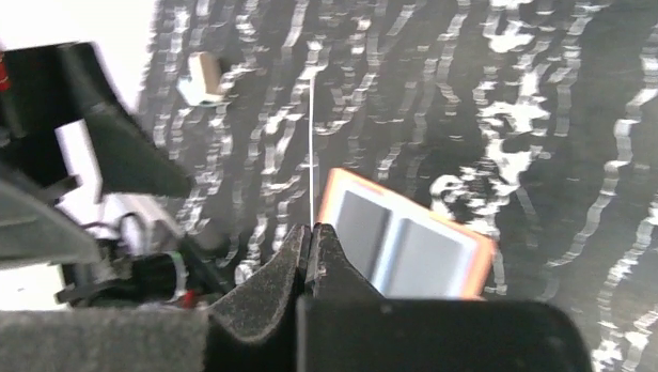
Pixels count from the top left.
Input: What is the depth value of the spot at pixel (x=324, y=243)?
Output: 122 mm
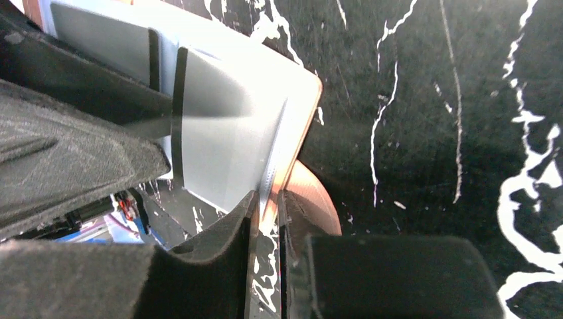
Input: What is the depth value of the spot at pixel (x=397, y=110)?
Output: 94 mm
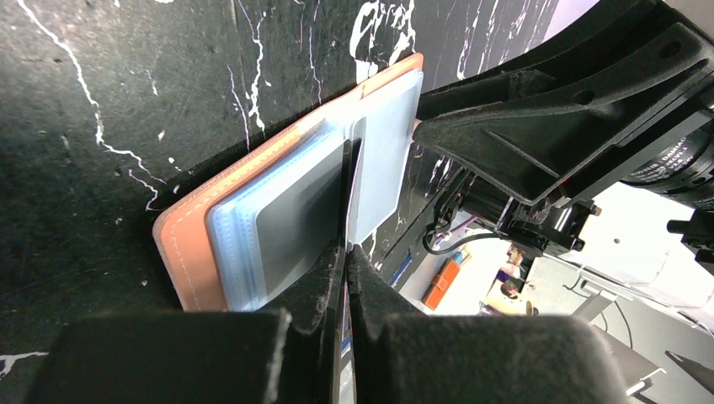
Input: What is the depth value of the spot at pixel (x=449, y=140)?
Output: 199 mm
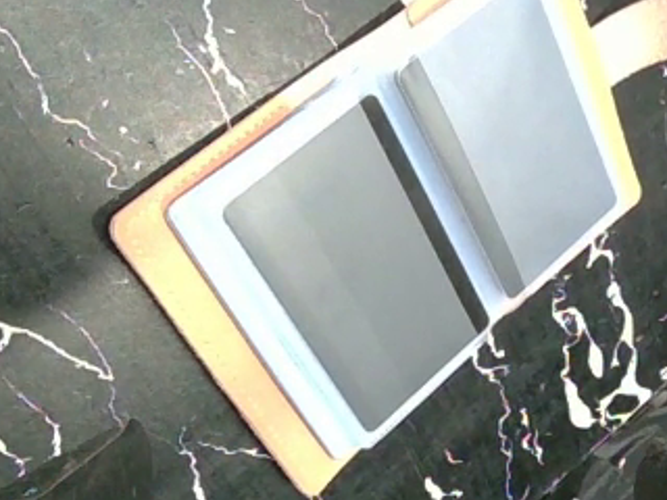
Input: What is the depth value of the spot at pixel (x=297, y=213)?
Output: 244 mm
